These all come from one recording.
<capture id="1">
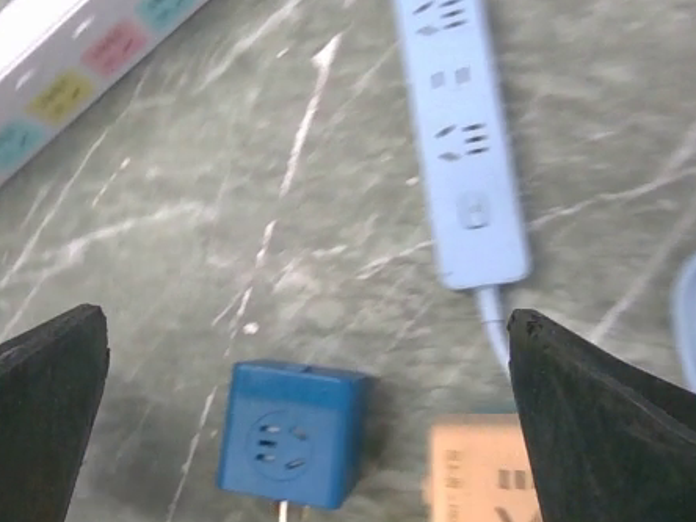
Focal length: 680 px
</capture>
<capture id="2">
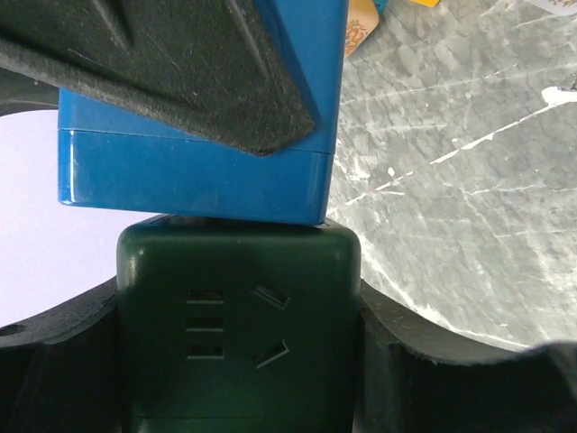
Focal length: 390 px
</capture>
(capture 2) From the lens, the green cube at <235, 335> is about 8.6 centimetres away.
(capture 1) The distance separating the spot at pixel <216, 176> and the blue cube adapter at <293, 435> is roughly 16.3 centimetres.
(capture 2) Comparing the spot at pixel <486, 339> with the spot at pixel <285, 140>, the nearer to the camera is the spot at pixel <285, 140>.
